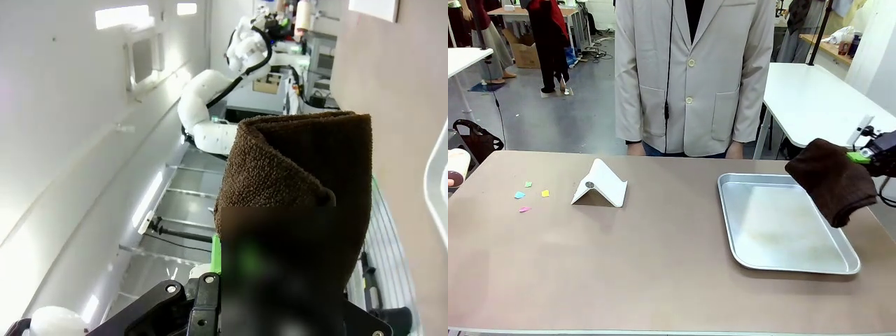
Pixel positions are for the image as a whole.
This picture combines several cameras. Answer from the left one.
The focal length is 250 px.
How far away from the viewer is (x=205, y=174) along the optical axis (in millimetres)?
4566

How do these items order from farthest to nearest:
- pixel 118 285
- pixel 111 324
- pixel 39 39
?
pixel 118 285
pixel 39 39
pixel 111 324

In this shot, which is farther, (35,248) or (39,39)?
(35,248)

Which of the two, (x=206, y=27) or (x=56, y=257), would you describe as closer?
(x=56, y=257)

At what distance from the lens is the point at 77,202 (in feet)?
6.76

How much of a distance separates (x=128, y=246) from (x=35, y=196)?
1.82 metres

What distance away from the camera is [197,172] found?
458.5cm

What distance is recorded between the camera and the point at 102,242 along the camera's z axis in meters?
2.57

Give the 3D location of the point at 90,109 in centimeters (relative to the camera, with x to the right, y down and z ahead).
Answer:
(-122.9, -59.2, 207.2)

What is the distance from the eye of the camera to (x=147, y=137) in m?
3.35

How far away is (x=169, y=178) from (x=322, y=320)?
14.026 ft

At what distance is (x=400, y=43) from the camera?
1.234 ft

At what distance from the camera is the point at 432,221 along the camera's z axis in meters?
0.27

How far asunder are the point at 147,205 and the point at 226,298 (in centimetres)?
363.0

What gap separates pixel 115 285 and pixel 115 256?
1.402 feet

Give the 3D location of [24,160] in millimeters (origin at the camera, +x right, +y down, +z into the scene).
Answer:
(-1393, -88, 1389)

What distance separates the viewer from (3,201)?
121.7 centimetres
